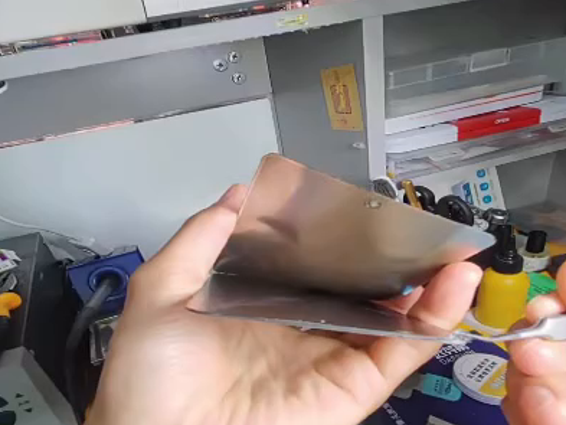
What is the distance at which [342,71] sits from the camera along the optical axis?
361 mm

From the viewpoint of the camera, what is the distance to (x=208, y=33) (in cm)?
27.8

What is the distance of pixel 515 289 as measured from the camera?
15.72 inches

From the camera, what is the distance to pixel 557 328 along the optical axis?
13.5cm

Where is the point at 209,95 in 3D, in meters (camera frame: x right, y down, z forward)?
(-0.078, -0.161, 0.477)

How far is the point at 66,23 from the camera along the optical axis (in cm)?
24.0

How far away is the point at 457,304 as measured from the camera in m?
0.148

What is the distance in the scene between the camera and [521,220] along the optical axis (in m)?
0.594

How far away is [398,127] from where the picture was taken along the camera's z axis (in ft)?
1.230

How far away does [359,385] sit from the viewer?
0.152 metres
